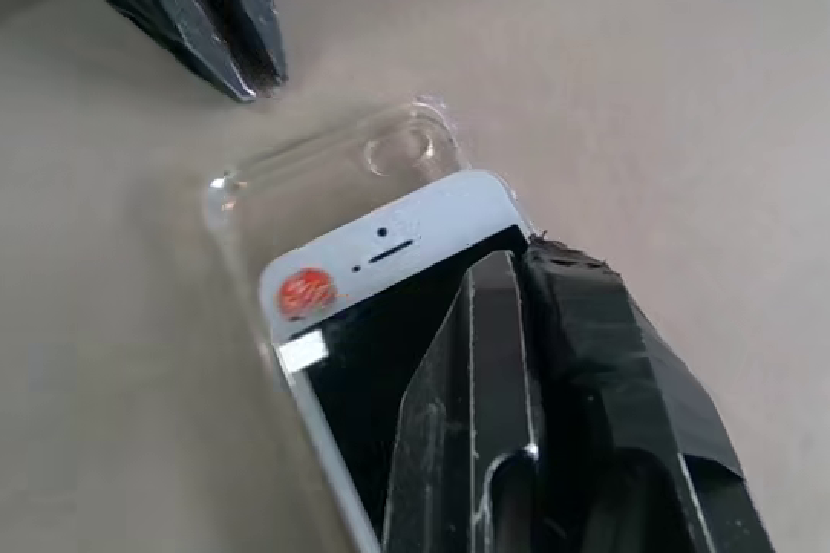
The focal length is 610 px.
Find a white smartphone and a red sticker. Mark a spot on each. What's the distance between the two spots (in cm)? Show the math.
White smartphone: pixel (354, 304), depth ~ 12.0 cm
Red sticker: pixel (307, 290), depth ~ 12.1 cm
Gap across the image ~ 1.0 cm
Depth gap = 12.1 - 12.0 = 0.1 cm
Total distance = sqrt(gap across the image**2 + depth gap**2) = sqrt(1.0**2 + 0.1**2) = 1.0 cm
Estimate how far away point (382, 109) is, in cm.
15.2
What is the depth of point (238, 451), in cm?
12.1
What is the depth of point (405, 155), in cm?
14.8
